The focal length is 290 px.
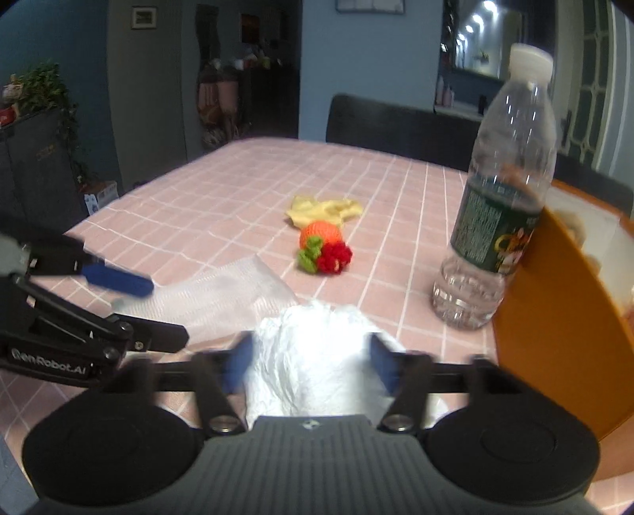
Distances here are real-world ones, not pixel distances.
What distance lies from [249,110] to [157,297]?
9.936 feet

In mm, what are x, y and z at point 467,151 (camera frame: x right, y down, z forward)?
(372, -285, 613)

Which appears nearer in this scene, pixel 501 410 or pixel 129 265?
pixel 501 410

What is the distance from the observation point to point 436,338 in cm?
21.9

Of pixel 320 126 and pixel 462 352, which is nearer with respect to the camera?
pixel 462 352

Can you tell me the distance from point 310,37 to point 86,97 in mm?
1615

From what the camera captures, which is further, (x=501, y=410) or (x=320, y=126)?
(x=320, y=126)

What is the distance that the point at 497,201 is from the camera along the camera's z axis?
16.1 cm

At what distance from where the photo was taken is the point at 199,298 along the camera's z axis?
228mm

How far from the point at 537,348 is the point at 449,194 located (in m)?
0.387

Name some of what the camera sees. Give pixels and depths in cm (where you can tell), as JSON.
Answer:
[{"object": "orange open box", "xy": [562, 301], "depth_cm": 12.8}, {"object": "clear water bottle", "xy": [499, 198]}, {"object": "yellow cloth", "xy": [325, 210], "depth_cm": 36.5}]

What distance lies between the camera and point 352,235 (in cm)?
34.0

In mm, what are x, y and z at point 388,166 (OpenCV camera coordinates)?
(150, -208, 568)

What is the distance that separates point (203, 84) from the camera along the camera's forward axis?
7.893 feet

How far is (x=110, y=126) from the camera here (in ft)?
5.362

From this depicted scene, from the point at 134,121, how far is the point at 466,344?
8.369 ft

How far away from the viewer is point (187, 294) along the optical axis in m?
0.229

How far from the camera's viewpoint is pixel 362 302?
0.823 ft
